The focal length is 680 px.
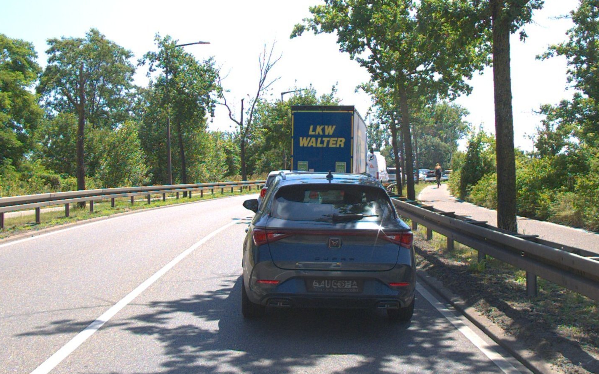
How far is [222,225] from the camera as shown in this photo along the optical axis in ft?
58.9

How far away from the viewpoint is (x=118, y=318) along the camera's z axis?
270 inches

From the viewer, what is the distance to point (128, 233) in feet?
50.6

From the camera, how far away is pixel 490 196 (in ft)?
79.1

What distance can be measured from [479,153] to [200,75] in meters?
14.4

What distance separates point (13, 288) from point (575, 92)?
61.6ft

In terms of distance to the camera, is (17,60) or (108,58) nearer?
(17,60)

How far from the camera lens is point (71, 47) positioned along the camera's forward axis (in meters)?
58.7

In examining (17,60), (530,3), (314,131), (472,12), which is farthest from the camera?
(17,60)

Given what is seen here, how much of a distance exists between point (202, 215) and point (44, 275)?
12381mm

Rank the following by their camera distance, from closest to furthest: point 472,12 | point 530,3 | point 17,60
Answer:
point 530,3 < point 472,12 < point 17,60

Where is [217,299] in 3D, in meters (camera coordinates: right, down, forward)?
(-0.96, 1.24, 7.94)

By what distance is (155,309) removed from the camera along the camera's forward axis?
7228mm

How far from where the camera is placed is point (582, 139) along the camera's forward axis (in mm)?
18143

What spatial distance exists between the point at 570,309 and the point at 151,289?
4.77 meters

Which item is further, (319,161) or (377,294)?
(319,161)

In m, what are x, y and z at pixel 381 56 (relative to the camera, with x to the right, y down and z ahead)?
(2.70, -4.11, 22.46)

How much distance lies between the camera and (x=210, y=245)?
13.2 m

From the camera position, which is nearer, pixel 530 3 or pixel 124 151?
pixel 530 3

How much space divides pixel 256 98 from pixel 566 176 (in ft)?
99.9

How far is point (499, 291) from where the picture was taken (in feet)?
25.5

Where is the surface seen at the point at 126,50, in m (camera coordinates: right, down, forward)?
(-15.04, -11.34, 58.51)

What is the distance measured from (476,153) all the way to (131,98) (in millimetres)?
37140
